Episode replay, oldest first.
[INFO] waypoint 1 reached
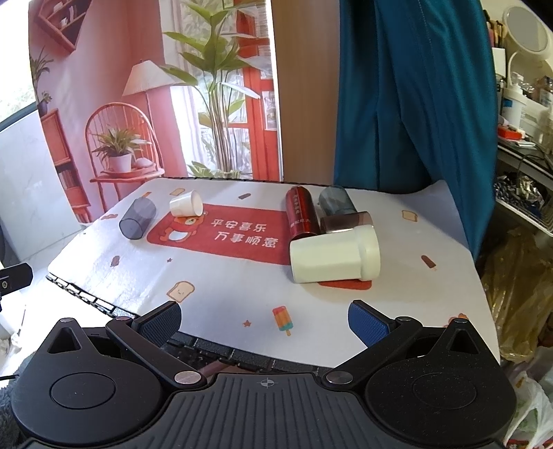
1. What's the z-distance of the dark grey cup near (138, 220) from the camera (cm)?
54.1 cm
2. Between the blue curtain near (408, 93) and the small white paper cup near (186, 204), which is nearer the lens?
the blue curtain
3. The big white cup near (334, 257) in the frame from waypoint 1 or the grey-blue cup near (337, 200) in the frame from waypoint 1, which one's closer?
the big white cup
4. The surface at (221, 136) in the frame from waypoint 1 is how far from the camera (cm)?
90.5 cm
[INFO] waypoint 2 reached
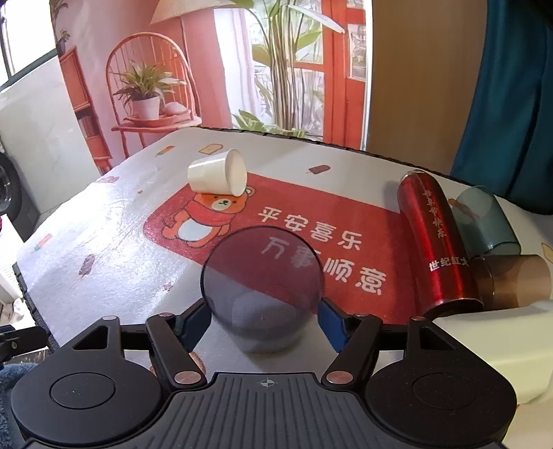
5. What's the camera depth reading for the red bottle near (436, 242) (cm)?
19.7 cm
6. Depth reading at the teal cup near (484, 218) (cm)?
21.8 cm
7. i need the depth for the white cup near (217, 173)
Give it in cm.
32.1 cm
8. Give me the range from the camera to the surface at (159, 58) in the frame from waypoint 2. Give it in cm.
61.2 cm
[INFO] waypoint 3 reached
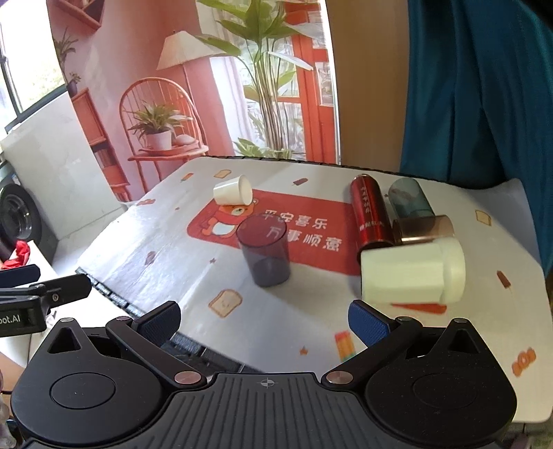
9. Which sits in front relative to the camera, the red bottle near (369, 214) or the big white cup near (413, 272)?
the big white cup
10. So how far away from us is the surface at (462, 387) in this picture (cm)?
4.2 cm
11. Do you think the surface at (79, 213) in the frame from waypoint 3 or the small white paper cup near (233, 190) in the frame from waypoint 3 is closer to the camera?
the small white paper cup near (233, 190) in the frame from waypoint 3
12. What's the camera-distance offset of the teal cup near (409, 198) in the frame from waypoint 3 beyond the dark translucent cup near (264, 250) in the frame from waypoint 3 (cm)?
6.1 cm
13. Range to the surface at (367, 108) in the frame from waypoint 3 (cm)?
60.5 cm
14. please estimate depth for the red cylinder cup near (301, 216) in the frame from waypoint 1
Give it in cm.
48.3 cm
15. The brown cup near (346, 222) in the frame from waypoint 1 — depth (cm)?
45.7 cm
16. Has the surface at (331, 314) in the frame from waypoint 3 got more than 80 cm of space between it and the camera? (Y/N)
N
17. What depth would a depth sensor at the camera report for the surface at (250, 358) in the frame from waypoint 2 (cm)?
19.8 cm
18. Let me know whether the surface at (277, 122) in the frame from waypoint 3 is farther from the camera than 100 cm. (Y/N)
N
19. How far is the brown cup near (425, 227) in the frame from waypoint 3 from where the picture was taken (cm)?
33.6 cm
